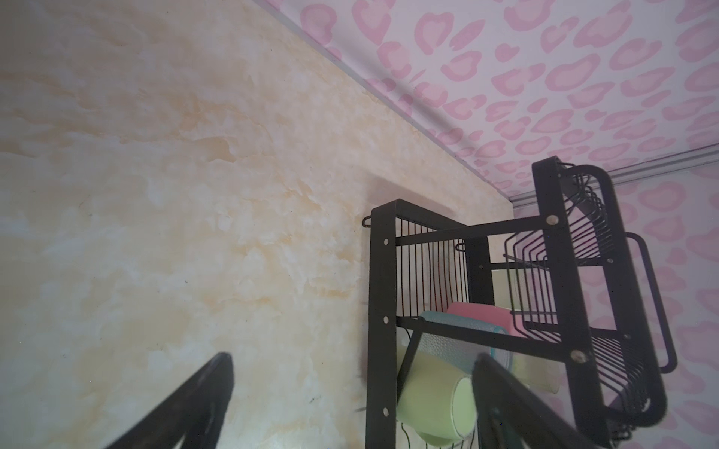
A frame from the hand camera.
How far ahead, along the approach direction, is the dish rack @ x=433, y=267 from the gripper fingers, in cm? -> 34.2
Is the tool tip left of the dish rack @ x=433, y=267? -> Yes
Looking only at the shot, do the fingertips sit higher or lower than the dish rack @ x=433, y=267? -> Lower
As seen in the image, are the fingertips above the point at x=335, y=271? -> No
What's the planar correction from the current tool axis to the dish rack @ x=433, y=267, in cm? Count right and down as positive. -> (16.8, 20.3)
